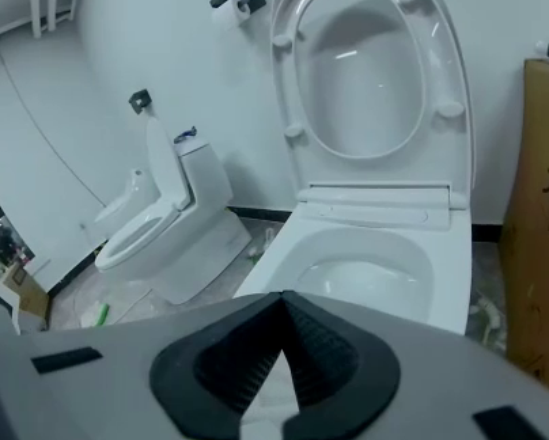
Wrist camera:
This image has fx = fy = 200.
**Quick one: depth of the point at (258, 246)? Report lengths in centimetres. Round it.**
Approximately 115 cm

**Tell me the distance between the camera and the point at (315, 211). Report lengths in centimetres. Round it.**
Approximately 46 cm

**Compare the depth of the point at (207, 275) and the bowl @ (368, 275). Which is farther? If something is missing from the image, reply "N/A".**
The point at (207, 275)

